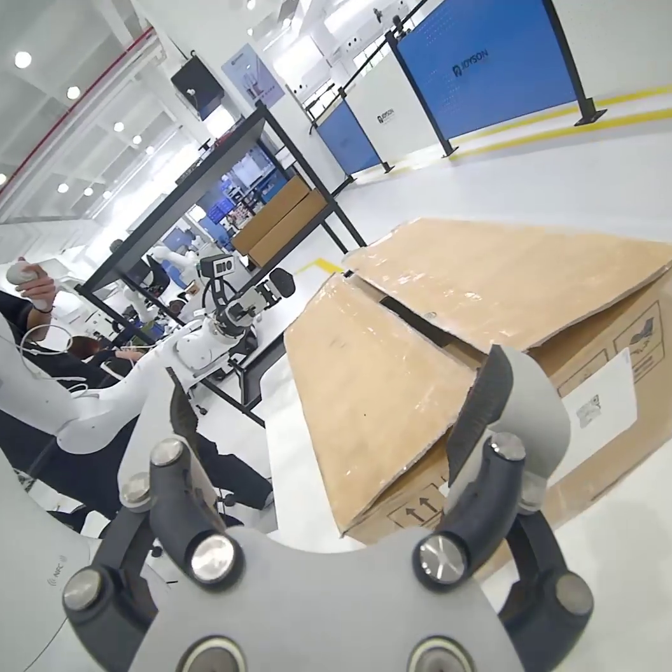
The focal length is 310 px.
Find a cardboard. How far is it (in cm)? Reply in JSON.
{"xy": [313, 203], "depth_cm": 97.9}
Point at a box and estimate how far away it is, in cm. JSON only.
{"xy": [553, 280], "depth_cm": 18.4}
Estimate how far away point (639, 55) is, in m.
1.349
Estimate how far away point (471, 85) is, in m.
2.203
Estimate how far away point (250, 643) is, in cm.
5.1
